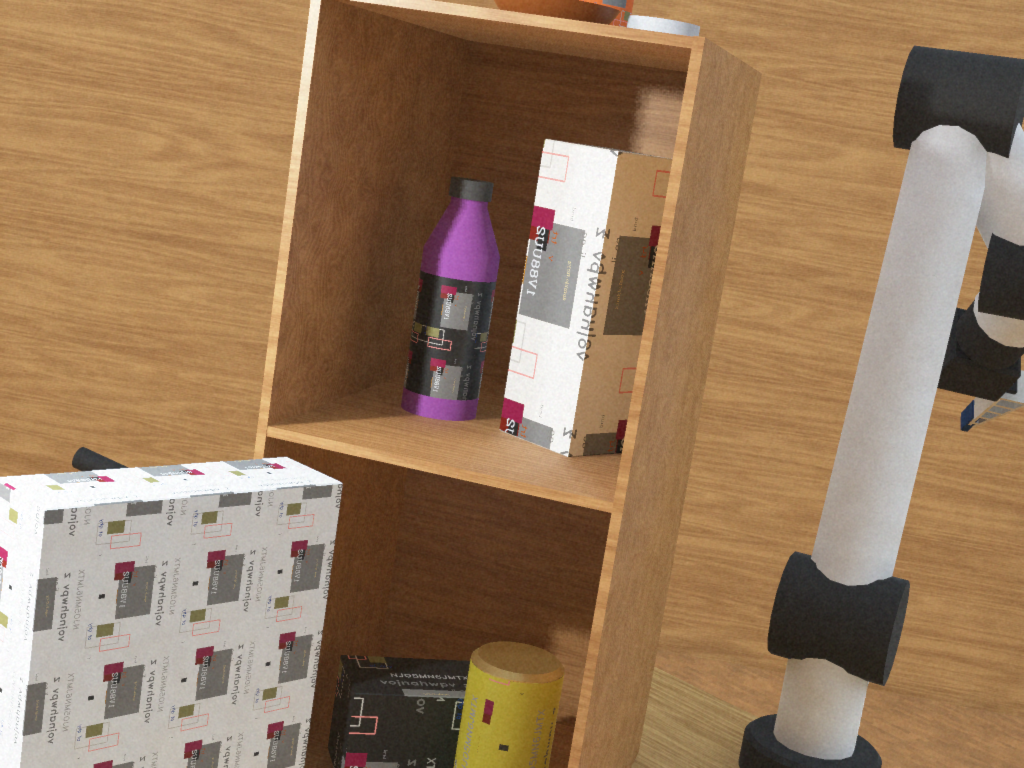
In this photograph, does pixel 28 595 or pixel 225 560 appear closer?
pixel 28 595

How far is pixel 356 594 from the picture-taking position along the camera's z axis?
1.156m

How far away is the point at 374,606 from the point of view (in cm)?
120.7

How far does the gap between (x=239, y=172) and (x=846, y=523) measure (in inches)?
105.45

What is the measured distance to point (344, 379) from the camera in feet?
3.398

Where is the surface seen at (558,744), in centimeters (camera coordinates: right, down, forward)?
(3.8, 29.1, 117.3)

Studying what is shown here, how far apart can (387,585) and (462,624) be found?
71 mm

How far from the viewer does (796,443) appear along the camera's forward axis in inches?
139.34

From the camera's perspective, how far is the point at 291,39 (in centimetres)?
350.7

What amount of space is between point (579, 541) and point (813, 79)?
8.029 feet

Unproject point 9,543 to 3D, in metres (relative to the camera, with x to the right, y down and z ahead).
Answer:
(-0.253, 0.080, 0.732)

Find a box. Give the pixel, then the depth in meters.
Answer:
[397, 712], 1.034 meters

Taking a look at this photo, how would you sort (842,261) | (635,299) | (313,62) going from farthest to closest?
(842,261) > (635,299) > (313,62)

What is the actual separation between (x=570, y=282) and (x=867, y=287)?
2.632 metres

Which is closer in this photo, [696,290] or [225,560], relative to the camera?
[225,560]

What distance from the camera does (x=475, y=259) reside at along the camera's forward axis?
0.999 meters

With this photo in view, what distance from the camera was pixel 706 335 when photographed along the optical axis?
108.7 cm

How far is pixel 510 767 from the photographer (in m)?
0.992
